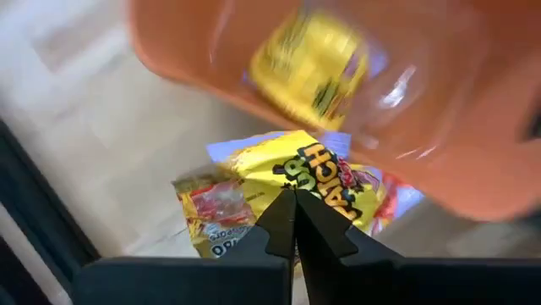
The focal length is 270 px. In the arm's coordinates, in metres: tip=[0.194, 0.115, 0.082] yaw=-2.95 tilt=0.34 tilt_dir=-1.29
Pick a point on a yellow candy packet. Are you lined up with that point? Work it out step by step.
Yellow candy packet: pixel (317, 179)
Where the gripper would land: (290, 180)
Error right in the picture: about 0.009 m
Error up in the picture: about 0.008 m
Picture right, in the arm's axes = (cos(yaw), sin(yaw)) = (cos(-2.95), sin(-2.95)) = (-0.982, -0.190)
Picture up, in the arm's axes = (-sin(yaw), cos(yaw)) = (0.190, -0.982)
Move = error right * picture right + error up * picture up = 0.009 * (-0.982, -0.190) + 0.008 * (0.190, -0.982) = (-0.007, -0.010) m
Target = tip + move = (0.194, 0.115) + (-0.007, -0.010) = (0.187, 0.105) m
Length of the move = sqrt((-0.007)^2 + (-0.010)^2) = 0.012 m
Lined up (within 0.02 m)? 0.012 < 0.02, so yes
